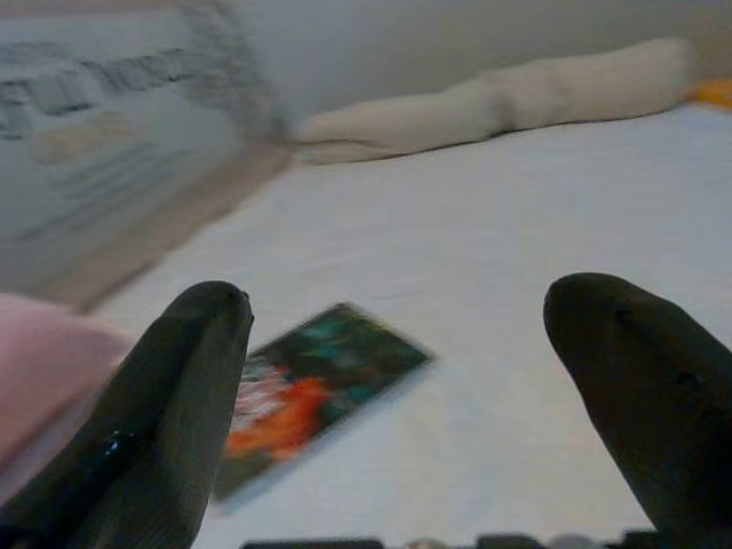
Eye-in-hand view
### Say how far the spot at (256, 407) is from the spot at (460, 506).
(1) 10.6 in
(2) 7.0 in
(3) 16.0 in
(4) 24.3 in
2

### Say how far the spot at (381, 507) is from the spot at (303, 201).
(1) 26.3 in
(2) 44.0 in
1

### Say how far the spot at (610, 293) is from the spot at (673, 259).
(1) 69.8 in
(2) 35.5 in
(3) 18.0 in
3

